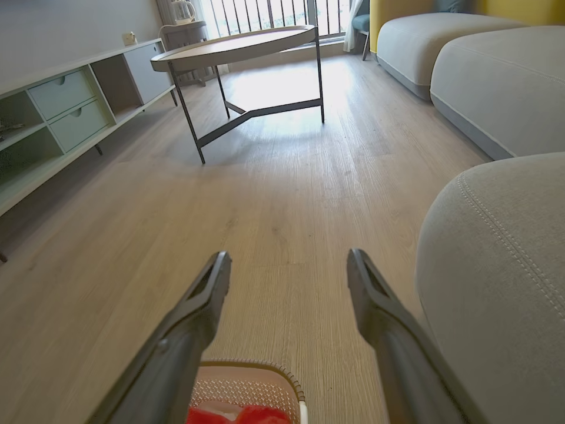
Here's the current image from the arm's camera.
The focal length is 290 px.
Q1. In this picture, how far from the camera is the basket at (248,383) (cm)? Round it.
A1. 42

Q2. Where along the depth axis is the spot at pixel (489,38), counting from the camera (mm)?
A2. 1090

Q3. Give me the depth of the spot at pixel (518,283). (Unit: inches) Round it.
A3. 11

